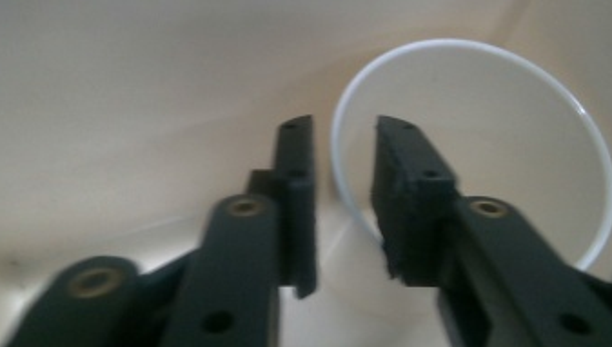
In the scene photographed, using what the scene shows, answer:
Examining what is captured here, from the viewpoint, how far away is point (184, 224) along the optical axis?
0.186 metres

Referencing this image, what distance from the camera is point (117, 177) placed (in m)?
0.143

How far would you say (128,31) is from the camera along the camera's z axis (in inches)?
3.62

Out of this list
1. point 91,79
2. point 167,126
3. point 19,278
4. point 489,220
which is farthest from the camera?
point 19,278

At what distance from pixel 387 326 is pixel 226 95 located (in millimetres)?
124

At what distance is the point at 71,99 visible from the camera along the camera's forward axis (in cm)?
10.5

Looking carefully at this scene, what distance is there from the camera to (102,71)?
3.93 inches

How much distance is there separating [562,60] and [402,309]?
0.120 m

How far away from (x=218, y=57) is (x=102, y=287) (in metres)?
0.068

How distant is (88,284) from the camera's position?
0.062 meters

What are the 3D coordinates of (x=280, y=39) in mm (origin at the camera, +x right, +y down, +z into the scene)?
(-7, -36, 108)

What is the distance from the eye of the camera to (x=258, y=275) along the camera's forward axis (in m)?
0.063

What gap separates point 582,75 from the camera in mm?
108

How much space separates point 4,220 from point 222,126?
8.9cm

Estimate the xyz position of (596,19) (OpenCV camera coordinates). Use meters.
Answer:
(0.074, -0.039, 0.099)

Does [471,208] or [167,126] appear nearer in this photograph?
[471,208]

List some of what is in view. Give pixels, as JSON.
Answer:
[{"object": "thin white ring", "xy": [600, 140]}]

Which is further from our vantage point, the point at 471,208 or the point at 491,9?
the point at 491,9
